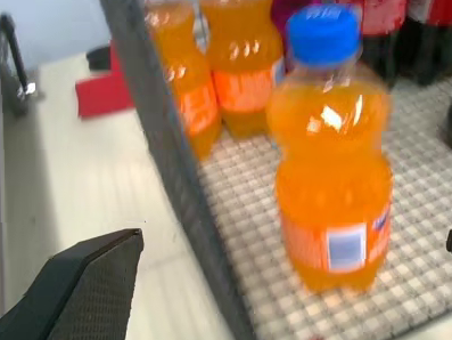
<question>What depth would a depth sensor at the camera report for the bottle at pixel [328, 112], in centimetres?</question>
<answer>19.4 cm</answer>
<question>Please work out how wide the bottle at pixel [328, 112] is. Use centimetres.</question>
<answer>4.6 cm</answer>
